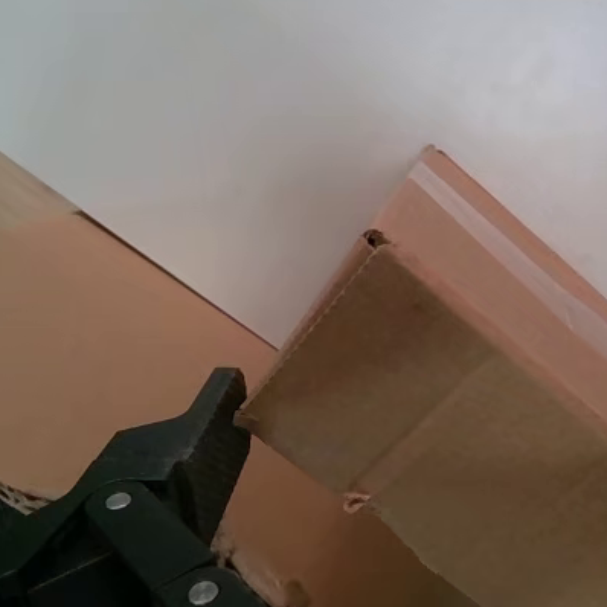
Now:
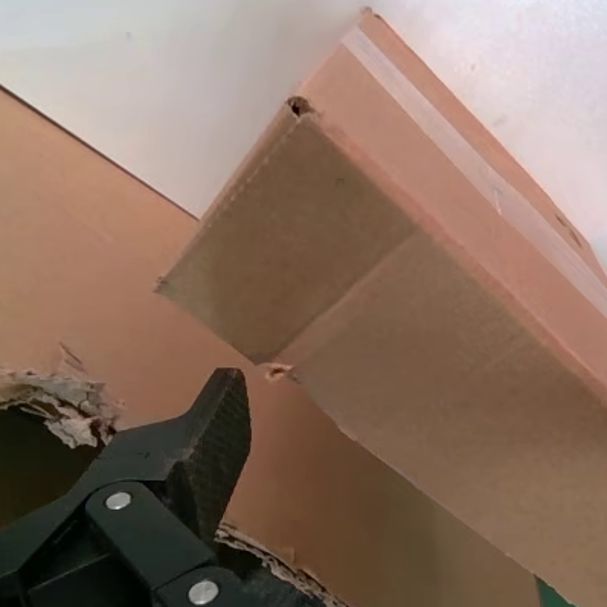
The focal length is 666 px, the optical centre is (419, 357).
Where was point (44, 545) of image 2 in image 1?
on the gripper
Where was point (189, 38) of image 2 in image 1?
[293, 192]
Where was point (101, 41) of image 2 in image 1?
[212, 196]
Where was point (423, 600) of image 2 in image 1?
out of view
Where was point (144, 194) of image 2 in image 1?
[239, 334]
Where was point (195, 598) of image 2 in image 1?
on the gripper
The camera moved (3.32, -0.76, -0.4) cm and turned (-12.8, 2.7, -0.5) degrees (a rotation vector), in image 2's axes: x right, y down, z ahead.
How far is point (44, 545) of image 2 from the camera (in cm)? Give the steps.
In image 1: it moves with the camera, so can't triangulate
Depth ≈ 9.8 cm
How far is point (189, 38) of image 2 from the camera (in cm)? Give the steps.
In image 1: (293, 192)
Lens distortion: small
Without the rotation = (293, 192) rotated by (12.8, -2.7, 0.5) degrees = (250, 18)
Disparity in x = 250 - 189 = 61 px
Pixels from centre = 250 - 419 = -169 px
Depth = (focal length · move right - pixels from centre · move ahead) / disparity = (666 · 3.32 - (-169) · (-0.4)) / 61 = (2211.12 - 67.6) / 61 = 2143.52 / 61 = 35.1 cm
